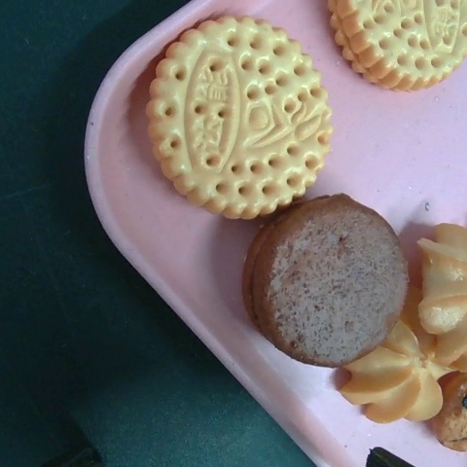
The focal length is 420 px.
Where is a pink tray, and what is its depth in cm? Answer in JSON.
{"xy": [437, 146], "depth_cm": 13.5}
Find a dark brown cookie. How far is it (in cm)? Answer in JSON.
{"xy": [325, 267], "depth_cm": 10.6}
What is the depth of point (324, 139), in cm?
11.1
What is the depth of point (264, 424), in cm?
12.5
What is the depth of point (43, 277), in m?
0.102
